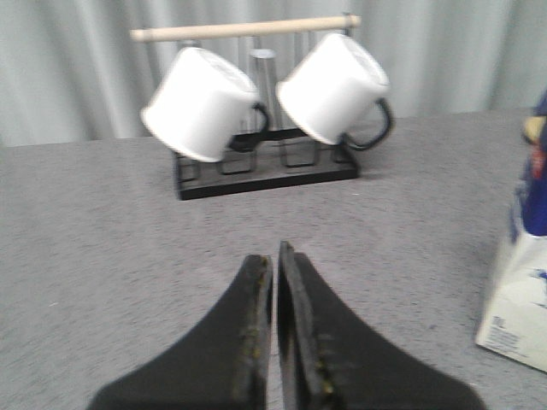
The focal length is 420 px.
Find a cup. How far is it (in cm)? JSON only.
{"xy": [198, 106], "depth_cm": 40.4}
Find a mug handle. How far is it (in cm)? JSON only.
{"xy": [348, 140], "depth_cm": 47.7}
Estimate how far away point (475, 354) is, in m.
0.316
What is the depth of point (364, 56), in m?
0.445
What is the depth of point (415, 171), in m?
0.534
